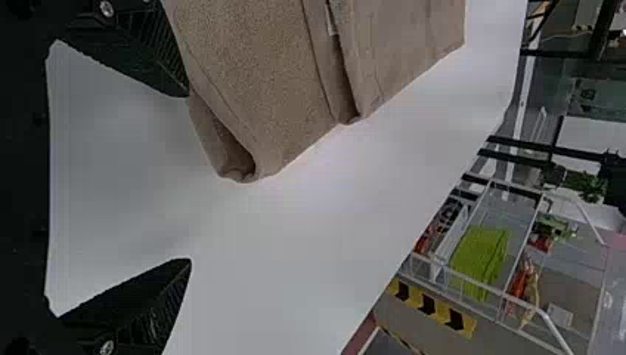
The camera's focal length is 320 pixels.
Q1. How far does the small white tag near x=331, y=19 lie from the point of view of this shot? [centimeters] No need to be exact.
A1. ~31 cm.

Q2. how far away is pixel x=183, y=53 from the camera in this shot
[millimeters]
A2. ~211 mm.

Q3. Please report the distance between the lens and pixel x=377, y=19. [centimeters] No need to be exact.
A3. ~36 cm.

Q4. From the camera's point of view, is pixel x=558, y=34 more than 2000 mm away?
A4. Yes.

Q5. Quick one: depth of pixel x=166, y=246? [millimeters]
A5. ~254 mm.

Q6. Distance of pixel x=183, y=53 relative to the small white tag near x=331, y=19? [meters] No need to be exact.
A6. ~0.16 m.

